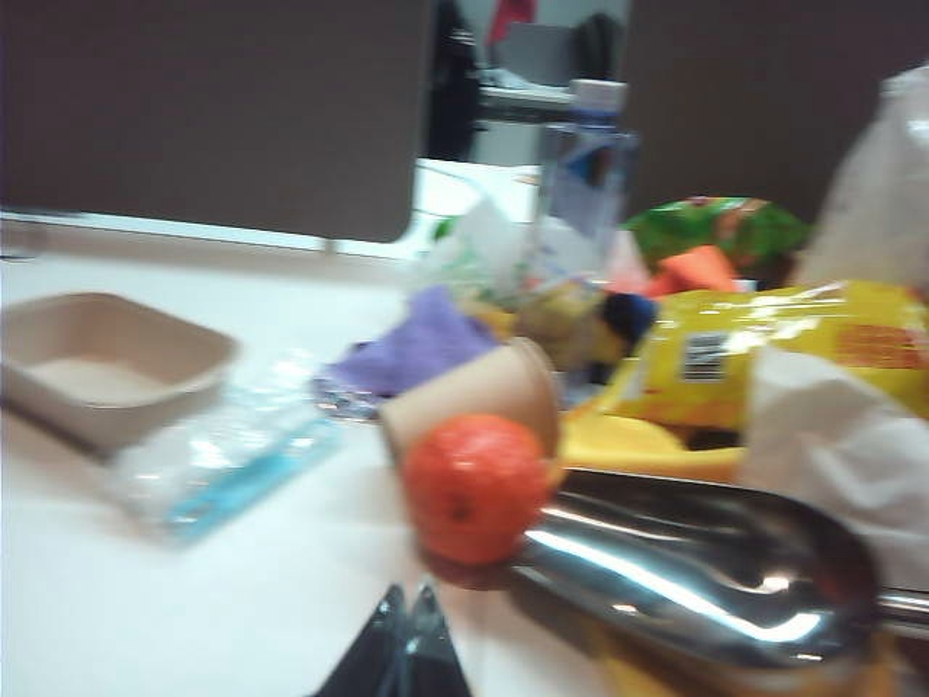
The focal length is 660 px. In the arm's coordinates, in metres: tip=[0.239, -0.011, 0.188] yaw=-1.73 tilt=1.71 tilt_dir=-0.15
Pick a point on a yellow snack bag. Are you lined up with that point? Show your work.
Yellow snack bag: at (770, 350)
Going straight down, the gripper lands: below the picture
Error right in the picture ≈ 0.185 m
Error up in the picture ≈ 0.287 m
Picture right, in the arm's axes = (cos(yaw), sin(yaw)) = (cos(-1.73), sin(-1.73)) = (-0.159, -0.987)
Picture up, in the arm's axes = (-sin(yaw), cos(yaw)) = (0.987, -0.159)
Move = error right · picture right + error up · picture up = 0.185 · (-0.159, -0.987) + 0.287 · (0.987, -0.159) = (0.254, -0.228) m
New position = tip + move = (0.239, -0.011) + (0.254, -0.228) = (0.493, -0.239) m
Distance to move = √(0.254² + (-0.228)²) = 0.341 m
Lined up (within 0.02 m)? 0.341 ≥ 0.02, so no
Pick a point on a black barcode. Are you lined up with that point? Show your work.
Black barcode: at (704, 356)
Going straight down, the gripper lands: below the picture
Error right in the picture ≈ 0.158 m
Error up in the picture ≈ 0.311 m
Picture right, in the arm's axes = (cos(yaw), sin(yaw)) = (cos(-1.73), sin(-1.73)) = (-0.159, -0.987)
Picture up, in the arm's axes = (-sin(yaw), cos(yaw)) = (0.987, -0.159)
Move = error right · picture right + error up · picture up = 0.158 · (-0.159, -0.987) + 0.311 · (0.987, -0.159) = (0.282, -0.205) m
New position = tip + move = (0.239, -0.011) + (0.282, -0.205) = (0.521, -0.216) m
Distance to move = √(0.282² + (-0.205)²) = 0.349 m
Lined up (within 0.02 m)? 0.349 ≥ 0.02, so no
